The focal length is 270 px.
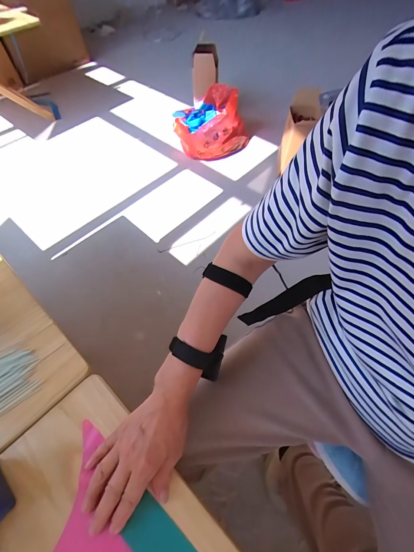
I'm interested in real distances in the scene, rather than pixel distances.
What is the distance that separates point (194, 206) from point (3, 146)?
1.26m

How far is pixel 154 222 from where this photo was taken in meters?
1.44

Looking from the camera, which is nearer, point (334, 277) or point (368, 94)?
point (368, 94)

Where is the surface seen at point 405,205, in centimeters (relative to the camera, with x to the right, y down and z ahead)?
(14.2, -5.0, 19.1)

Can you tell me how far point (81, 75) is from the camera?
6.860 feet

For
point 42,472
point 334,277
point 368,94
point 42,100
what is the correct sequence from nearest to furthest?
point 368,94 < point 334,277 < point 42,472 < point 42,100

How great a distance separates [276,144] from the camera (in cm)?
159.7

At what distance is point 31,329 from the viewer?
0.46 m

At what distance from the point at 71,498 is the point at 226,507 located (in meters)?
0.56

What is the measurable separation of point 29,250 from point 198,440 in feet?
3.59

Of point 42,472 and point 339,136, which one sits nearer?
point 339,136

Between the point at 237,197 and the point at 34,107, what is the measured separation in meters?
1.44

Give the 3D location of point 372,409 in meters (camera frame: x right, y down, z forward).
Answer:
(0.204, 0.164, 0.328)

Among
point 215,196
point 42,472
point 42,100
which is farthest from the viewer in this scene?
point 42,100

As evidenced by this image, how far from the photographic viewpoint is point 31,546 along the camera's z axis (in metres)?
0.32

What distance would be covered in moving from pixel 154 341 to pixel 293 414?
0.67 meters

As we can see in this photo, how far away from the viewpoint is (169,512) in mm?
335

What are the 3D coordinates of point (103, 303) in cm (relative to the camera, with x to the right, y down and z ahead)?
(-41.8, 11.3, 107.3)

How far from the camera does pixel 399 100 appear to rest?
16.0cm

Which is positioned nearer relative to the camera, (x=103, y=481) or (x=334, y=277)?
(x=334, y=277)

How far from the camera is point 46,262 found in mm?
1116

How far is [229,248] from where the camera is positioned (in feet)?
1.16

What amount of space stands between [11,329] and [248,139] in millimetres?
1511
